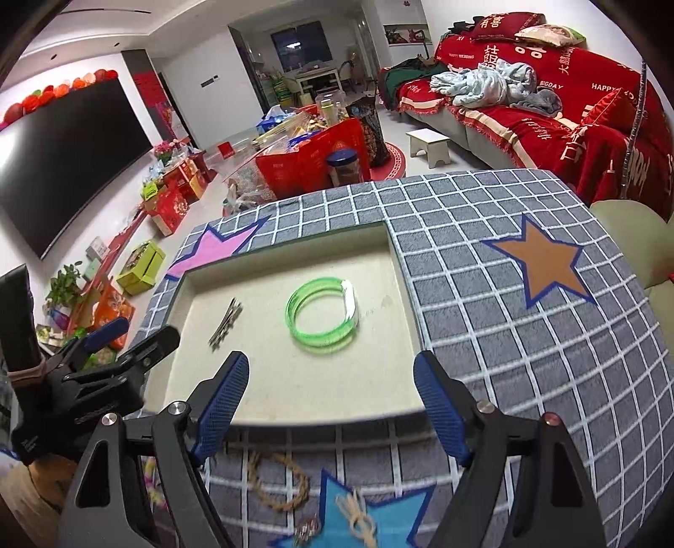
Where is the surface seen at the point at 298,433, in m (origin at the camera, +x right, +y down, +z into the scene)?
(-0.026, 0.122, 0.194)

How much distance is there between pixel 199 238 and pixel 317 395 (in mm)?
395

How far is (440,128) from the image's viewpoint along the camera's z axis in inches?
56.58

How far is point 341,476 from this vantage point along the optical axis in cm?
16.2

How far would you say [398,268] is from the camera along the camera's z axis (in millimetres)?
251

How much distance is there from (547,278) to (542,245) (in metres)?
0.056

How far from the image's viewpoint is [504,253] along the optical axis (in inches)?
9.91

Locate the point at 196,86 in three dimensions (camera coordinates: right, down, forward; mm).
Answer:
(-2308, -3494, 3016)

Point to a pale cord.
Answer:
(358, 516)

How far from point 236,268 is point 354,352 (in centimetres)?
20.0

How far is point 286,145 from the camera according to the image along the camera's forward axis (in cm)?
80.3

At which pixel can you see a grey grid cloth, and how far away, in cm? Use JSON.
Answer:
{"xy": [505, 337], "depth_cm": 19.4}

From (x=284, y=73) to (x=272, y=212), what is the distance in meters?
5.700

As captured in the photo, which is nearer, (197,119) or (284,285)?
(284,285)

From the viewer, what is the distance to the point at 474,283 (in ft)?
0.789

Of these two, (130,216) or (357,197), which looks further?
(130,216)

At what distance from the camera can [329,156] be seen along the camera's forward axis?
2.274 feet

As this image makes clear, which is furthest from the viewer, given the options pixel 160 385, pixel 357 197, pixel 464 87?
pixel 464 87

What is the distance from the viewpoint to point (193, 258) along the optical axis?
1.388ft
